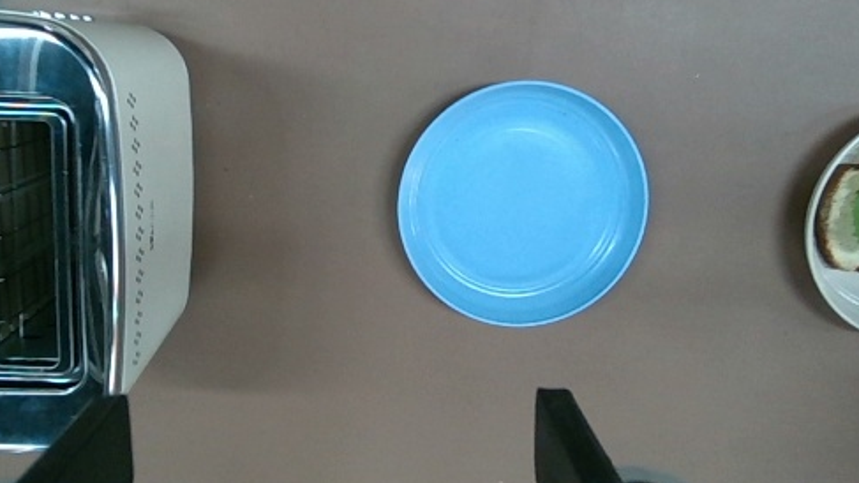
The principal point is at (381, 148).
Please report the offset of the toaster from the fingertips as a signed x, y, z triple in centimeters along the camera axes x forward, y left, z up.
[19.2, 15.8, 8.2]
